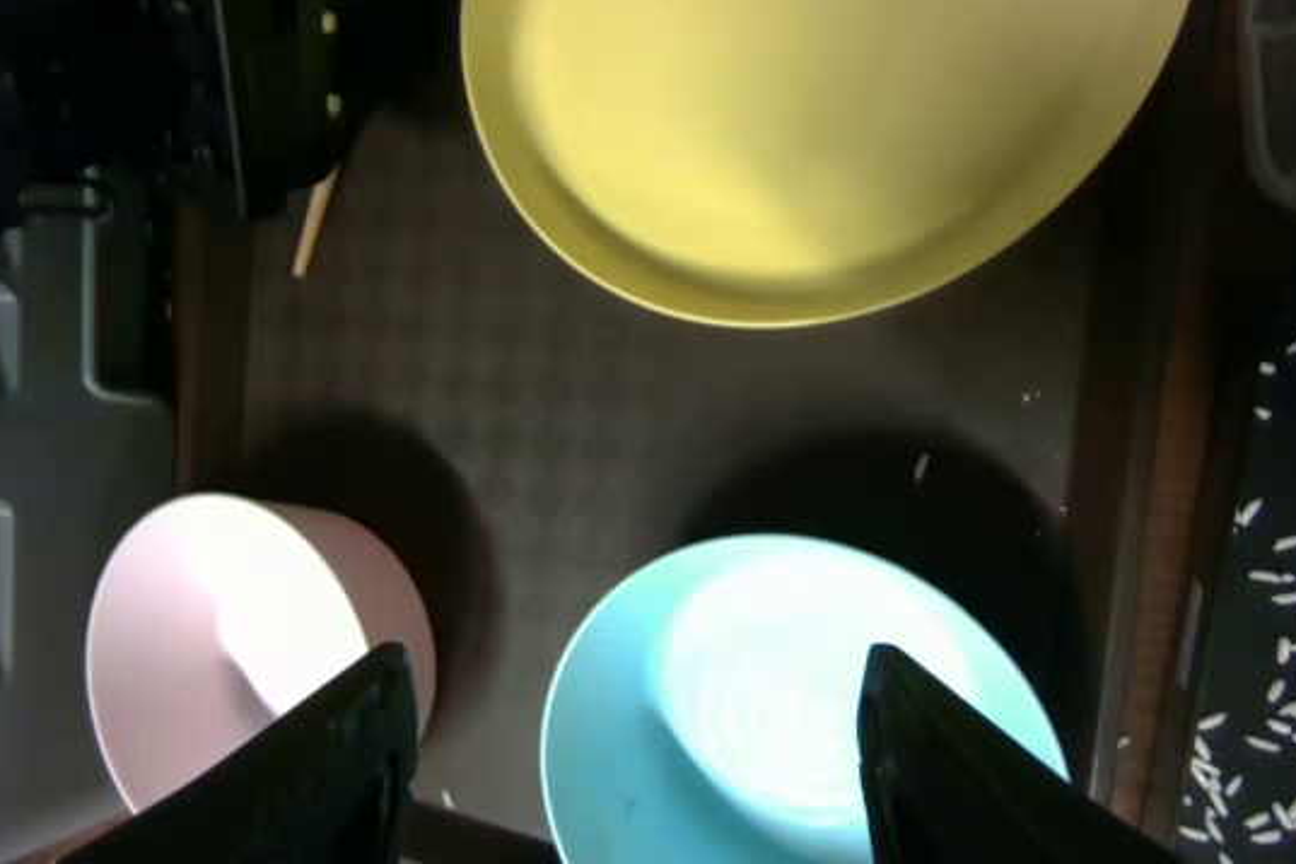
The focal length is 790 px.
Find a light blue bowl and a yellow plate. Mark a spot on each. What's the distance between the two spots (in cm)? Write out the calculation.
Light blue bowl: pixel (643, 802), depth ≈ 21.6 cm
Yellow plate: pixel (775, 155), depth ≈ 21.6 cm
Offset across the image ≈ 18.2 cm
Depth offset = 21.6 - 21.6 = 0.0 cm
Straight-line distance = √(offset across the image² + depth offset²) = √(18.2² + 0.0²) = 18.2 cm
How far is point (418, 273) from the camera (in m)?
0.261
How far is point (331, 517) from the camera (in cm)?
26.4
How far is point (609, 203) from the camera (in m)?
0.232
